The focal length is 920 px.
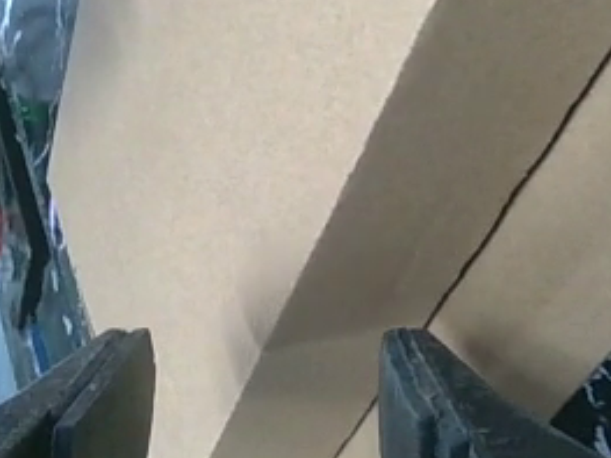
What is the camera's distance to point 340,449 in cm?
20.0

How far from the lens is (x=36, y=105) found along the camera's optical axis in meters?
0.426

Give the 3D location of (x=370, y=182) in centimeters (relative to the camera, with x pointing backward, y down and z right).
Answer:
(-13.3, -0.7, 0.9)

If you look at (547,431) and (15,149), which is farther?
(15,149)

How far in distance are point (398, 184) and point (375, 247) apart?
0.014 m

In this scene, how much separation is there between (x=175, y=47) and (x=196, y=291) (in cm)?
4.9

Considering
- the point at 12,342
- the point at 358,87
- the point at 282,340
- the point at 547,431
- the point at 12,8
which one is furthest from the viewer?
the point at 12,342

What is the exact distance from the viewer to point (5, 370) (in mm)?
534

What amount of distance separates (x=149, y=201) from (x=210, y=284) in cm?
3.5

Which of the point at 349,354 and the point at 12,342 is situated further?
the point at 12,342

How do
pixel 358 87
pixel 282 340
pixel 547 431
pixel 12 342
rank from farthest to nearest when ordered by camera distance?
pixel 12 342
pixel 282 340
pixel 358 87
pixel 547 431

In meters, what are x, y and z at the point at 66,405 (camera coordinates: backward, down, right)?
(-0.106, 0.021, -0.028)

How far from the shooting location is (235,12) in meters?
0.158

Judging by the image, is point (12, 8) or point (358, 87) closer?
point (358, 87)

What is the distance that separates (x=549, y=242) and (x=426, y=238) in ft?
0.063

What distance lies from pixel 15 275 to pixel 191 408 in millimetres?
304

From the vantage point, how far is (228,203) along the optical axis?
0.166m

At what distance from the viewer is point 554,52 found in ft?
0.403

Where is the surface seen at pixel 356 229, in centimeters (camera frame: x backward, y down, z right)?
(-14.0, 0.0, 0.8)

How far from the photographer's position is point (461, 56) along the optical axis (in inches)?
4.68

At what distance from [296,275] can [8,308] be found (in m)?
0.379

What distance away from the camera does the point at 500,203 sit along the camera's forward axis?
0.145m

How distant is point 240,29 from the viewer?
158mm
